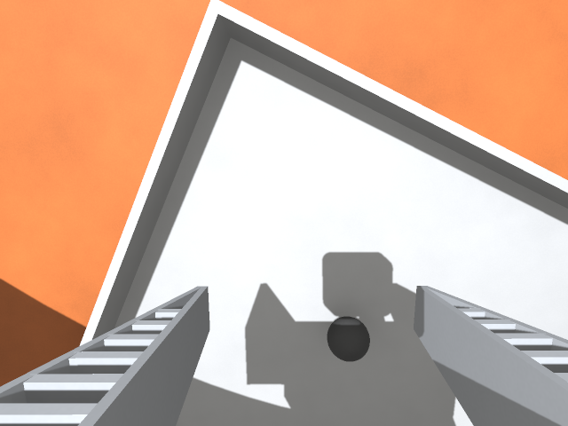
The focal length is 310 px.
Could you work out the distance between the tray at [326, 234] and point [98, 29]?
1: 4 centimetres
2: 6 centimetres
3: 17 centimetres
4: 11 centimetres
3
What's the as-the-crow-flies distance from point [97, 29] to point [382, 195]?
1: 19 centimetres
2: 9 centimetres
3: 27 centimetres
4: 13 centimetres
1
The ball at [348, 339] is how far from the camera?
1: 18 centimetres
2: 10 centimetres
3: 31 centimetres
1
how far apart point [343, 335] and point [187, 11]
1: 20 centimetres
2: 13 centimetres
1
